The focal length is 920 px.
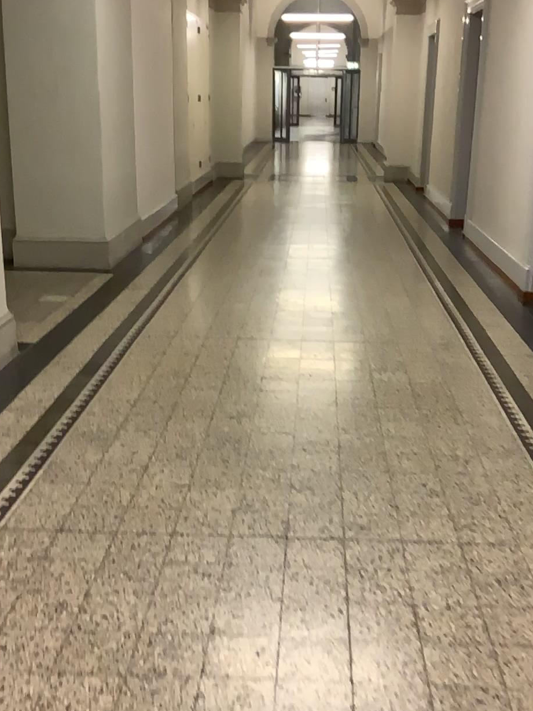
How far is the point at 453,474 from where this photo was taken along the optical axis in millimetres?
3770

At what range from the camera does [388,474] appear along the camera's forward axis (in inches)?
148

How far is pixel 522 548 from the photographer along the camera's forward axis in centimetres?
316

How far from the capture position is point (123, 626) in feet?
8.81

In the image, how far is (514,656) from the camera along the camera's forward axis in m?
2.56

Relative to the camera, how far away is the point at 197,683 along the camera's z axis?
244cm

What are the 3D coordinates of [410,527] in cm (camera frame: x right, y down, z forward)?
(51, 61, 331)

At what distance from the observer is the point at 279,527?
10.8ft

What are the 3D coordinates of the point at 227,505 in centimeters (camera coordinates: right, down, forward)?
(-14, 56, 347)

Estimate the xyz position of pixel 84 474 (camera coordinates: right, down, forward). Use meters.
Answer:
(-0.72, 0.47, 3.71)

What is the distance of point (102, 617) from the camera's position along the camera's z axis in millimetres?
2729

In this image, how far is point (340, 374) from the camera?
4961 mm
